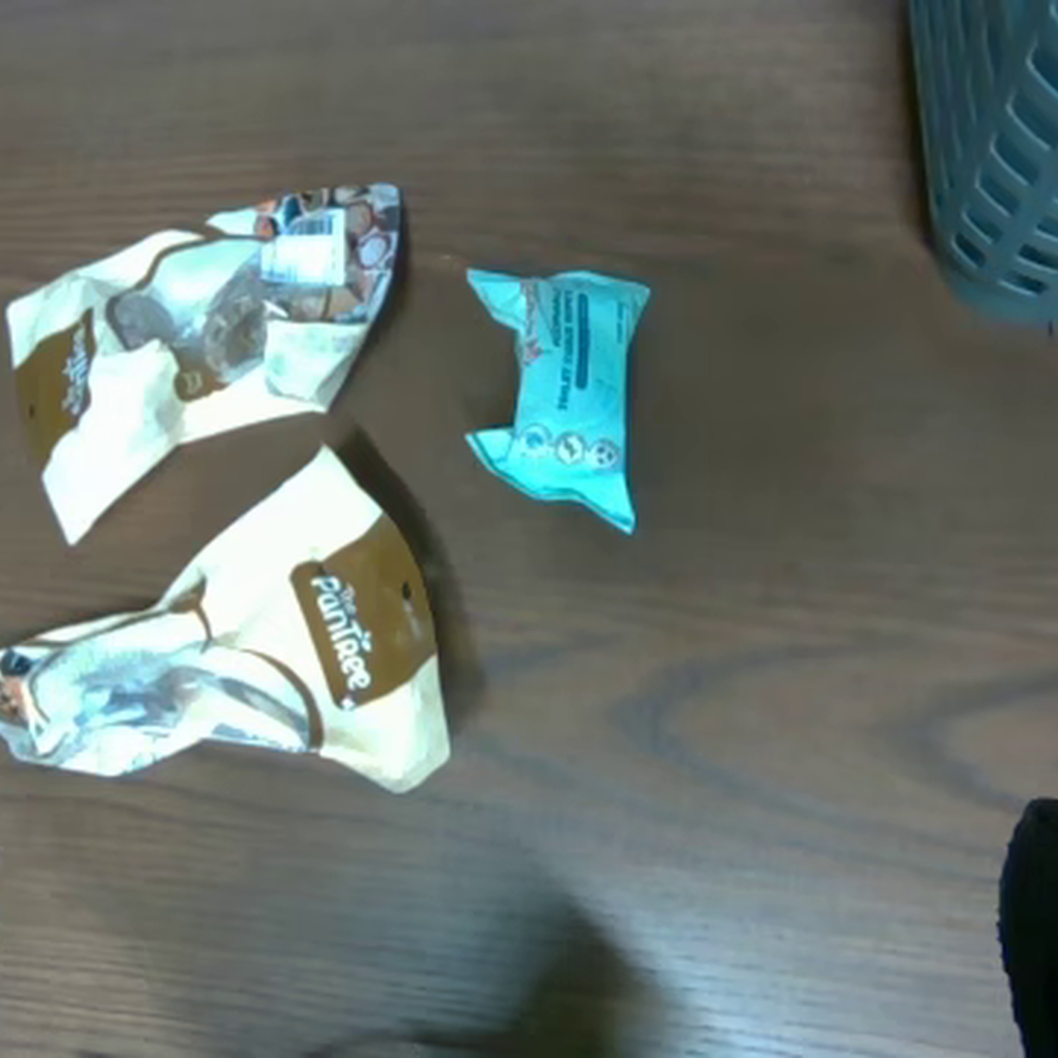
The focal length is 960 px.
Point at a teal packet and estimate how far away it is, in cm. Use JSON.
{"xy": [559, 454], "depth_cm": 40.5}
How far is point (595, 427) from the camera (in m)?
0.407
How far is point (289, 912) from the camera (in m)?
0.423
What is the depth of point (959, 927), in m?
0.373
